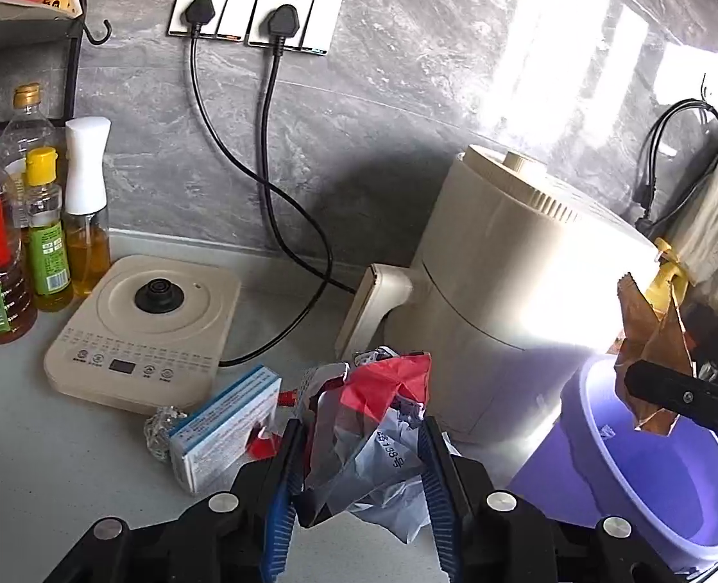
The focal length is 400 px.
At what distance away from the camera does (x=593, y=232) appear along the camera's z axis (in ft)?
0.83

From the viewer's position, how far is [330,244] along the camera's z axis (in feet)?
1.64

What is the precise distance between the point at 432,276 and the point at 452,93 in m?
0.22

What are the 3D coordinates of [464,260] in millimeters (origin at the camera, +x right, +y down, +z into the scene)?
(86, -26, 317)

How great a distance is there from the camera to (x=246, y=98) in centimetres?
38.4

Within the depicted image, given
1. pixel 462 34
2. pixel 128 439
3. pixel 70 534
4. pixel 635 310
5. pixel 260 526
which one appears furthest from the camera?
pixel 462 34

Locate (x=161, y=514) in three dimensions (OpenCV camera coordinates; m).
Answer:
(-0.148, 0.161, 0.231)

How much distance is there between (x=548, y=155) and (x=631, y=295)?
359 mm

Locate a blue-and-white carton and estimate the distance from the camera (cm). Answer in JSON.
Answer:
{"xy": [222, 433], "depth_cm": 25.3}

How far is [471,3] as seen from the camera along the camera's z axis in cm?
34.4

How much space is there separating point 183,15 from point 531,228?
396mm

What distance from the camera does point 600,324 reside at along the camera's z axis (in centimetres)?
30.1

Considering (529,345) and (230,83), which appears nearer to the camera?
(529,345)

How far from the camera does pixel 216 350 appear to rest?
35.5 centimetres

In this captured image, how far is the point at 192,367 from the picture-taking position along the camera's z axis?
0.33 metres

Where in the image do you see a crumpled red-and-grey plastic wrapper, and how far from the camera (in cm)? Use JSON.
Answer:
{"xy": [373, 426], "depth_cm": 10.3}

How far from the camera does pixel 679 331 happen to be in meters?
0.14

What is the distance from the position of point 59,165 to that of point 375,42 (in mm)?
362

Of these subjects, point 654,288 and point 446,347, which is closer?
point 446,347
